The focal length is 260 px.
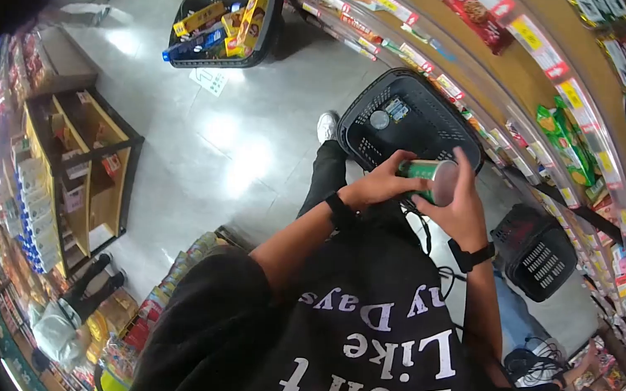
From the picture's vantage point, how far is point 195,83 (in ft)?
4.640

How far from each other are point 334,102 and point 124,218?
197.7 centimetres

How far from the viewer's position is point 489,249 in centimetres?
33.1

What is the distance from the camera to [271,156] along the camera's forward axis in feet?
4.711

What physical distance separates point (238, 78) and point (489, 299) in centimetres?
147.1

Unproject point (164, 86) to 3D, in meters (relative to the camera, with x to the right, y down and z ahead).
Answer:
(-1.099, -0.778, 1.501)

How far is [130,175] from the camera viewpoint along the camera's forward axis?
5.483ft

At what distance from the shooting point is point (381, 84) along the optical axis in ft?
2.702

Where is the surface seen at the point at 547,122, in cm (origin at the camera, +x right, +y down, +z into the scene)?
(48.2, -16.6, 35.3)

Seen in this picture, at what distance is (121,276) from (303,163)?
8.037 feet

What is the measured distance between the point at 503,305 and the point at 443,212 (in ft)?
3.671

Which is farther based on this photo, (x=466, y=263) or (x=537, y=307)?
(x=537, y=307)

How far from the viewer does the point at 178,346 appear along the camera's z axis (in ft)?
0.630

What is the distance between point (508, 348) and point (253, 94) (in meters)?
1.872

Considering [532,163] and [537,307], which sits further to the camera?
[537,307]

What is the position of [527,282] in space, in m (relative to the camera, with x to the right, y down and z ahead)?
(1.256, 0.520, 1.060)

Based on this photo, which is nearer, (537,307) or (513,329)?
(513,329)

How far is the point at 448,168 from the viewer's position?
41.0 centimetres

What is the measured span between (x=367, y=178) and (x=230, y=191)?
1302mm

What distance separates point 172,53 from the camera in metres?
0.883

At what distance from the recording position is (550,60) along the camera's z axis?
0.180m

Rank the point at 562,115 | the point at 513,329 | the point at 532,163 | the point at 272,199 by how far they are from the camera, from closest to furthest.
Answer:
the point at 562,115 < the point at 532,163 < the point at 513,329 < the point at 272,199

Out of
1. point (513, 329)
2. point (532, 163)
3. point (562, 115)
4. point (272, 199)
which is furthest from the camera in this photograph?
point (272, 199)
